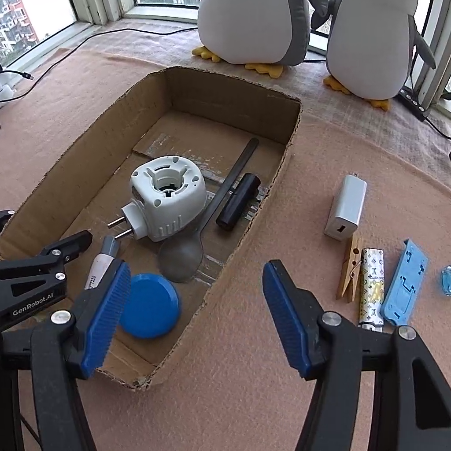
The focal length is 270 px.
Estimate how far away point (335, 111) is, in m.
0.310
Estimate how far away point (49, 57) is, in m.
0.503
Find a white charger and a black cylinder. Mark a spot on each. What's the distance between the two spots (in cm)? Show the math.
White charger: pixel (344, 217), depth ≈ 19.3 cm
Black cylinder: pixel (246, 189), depth ≈ 23.2 cm
Gap across the image ≈ 7.8 cm
Depth gap = 23.2 − 19.3 = 3.9 cm
Total distance = √(gap across the image² + depth gap²) = √(7.8² + 3.9²) = 8.7 cm
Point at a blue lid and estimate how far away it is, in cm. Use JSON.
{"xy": [151, 312], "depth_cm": 18.1}
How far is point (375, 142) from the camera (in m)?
0.276
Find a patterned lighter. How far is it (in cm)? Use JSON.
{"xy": [371, 257], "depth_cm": 19.3}
